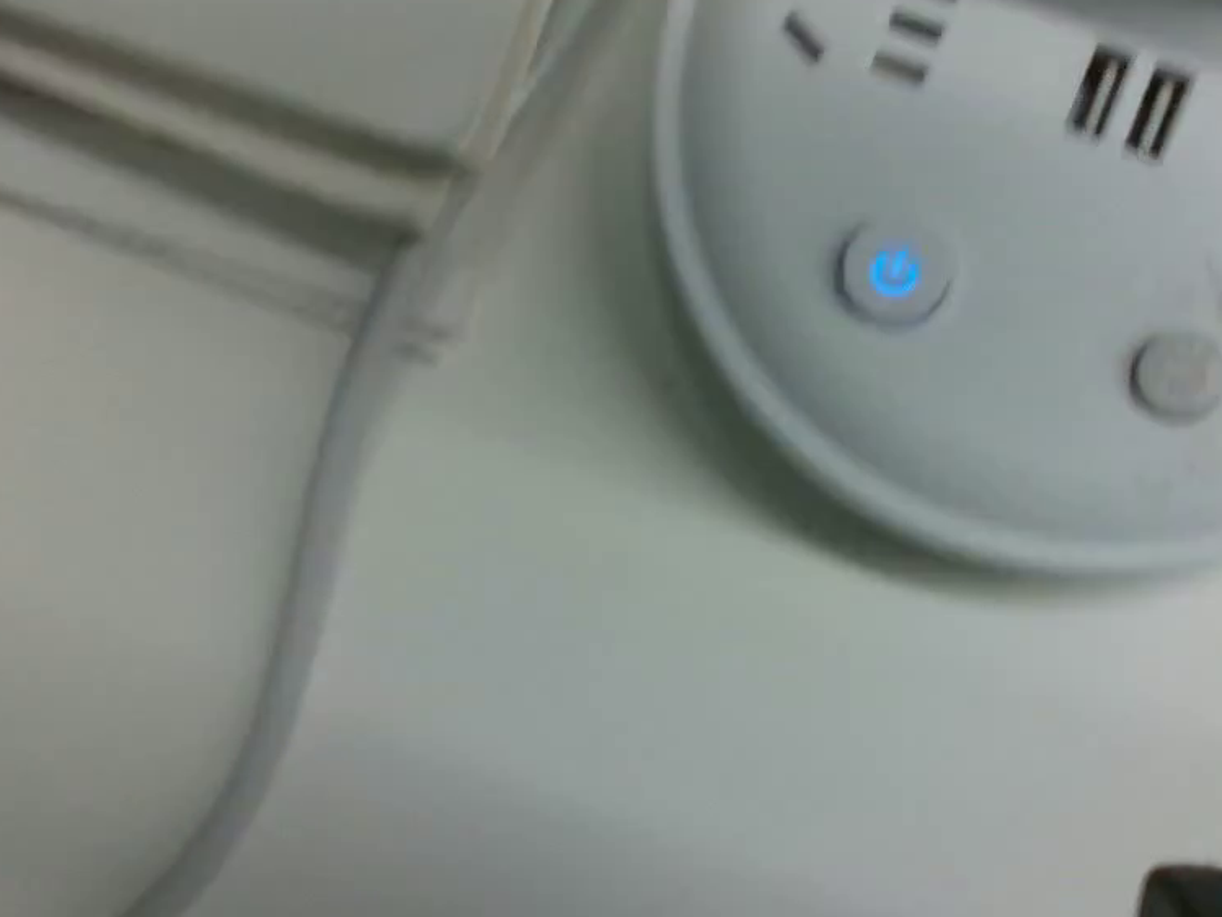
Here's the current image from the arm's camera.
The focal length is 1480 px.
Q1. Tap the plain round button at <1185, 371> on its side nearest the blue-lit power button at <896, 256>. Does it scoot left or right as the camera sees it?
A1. right

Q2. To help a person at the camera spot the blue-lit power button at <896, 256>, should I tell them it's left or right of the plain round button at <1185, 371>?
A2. left

